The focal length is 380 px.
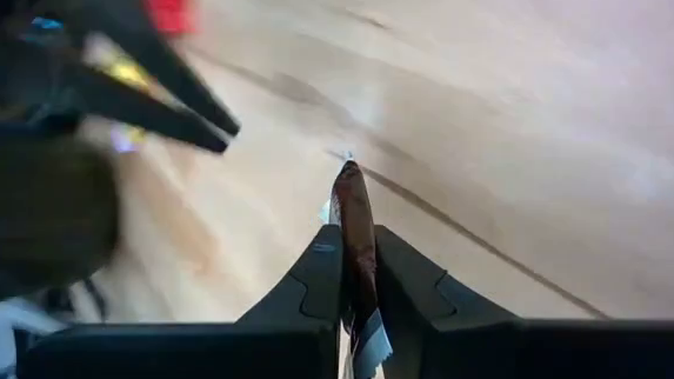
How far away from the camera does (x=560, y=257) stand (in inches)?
4.37

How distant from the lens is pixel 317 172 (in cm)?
17.8

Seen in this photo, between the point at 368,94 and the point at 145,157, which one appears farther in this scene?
the point at 145,157

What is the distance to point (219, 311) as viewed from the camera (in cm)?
24.4

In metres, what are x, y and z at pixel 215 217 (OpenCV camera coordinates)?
(-0.077, 0.017, 0.243)

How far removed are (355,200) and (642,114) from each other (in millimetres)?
75

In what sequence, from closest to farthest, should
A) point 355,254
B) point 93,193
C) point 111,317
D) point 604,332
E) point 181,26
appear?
1. point 604,332
2. point 355,254
3. point 181,26
4. point 93,193
5. point 111,317

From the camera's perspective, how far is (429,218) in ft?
0.46

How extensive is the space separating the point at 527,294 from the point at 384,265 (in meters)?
0.06

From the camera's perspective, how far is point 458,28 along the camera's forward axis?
0.13m

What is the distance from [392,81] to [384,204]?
47 mm

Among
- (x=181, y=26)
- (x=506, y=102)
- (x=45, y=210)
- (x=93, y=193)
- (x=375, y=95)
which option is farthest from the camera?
(x=93, y=193)

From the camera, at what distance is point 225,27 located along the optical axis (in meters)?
0.23

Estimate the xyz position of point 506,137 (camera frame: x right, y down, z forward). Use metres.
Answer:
(0.052, -0.016, 0.120)

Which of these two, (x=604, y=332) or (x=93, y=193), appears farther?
(x=93, y=193)

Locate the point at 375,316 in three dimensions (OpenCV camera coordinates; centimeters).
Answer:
(0.8, 2.7, 8.3)

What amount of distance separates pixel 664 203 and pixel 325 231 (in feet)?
0.27

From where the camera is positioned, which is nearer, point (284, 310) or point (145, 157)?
point (284, 310)

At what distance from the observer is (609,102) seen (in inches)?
3.99

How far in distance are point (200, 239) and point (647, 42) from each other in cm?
24.6

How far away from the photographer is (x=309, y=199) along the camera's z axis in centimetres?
18.2

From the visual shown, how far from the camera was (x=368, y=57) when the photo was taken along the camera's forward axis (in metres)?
0.15

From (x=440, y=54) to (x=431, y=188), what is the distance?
47mm
